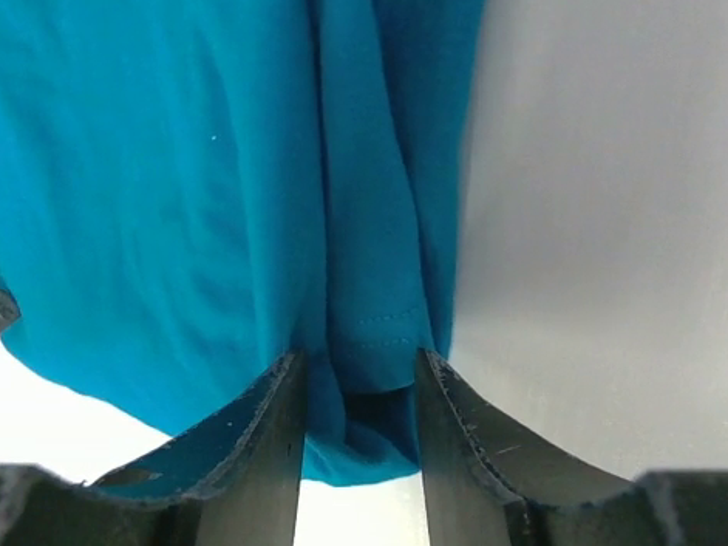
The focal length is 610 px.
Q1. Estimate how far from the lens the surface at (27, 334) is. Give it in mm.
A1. About 285mm.

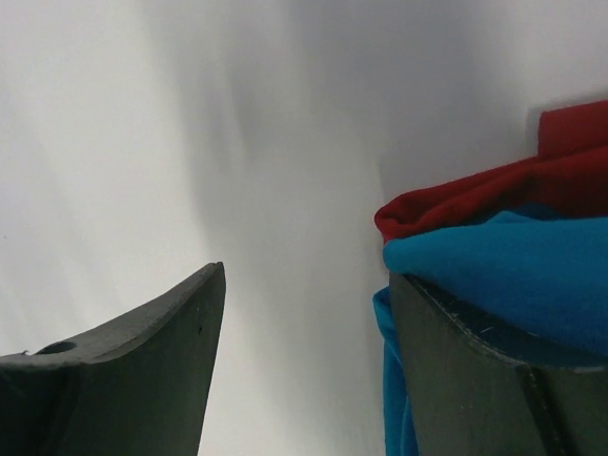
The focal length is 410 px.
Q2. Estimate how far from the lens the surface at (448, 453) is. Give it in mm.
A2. About 88mm.

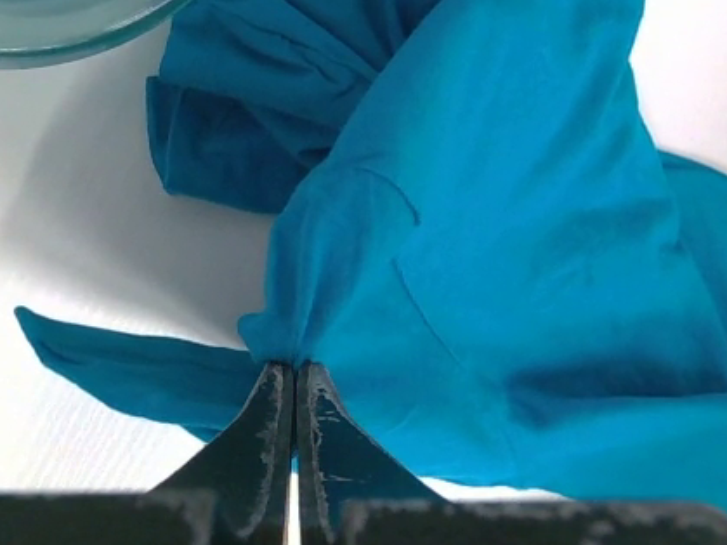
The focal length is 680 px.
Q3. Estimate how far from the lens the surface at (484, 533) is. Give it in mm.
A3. About 33mm.

